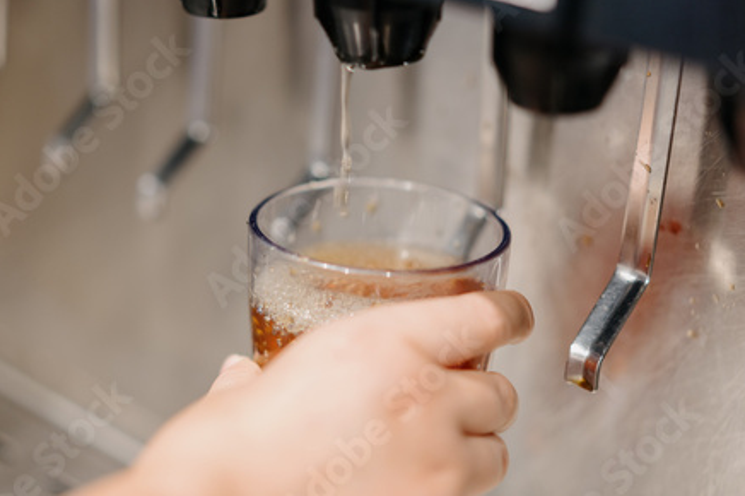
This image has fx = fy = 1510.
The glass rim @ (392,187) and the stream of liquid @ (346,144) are 3.3 centimeters apart.
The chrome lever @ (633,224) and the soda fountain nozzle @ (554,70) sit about 9.8 centimeters from each other.
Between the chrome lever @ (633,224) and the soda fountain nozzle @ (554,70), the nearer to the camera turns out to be the soda fountain nozzle.
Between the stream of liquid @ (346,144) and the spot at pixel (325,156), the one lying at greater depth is the spot at pixel (325,156).
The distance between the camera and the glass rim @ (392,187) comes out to 56.1 centimeters.
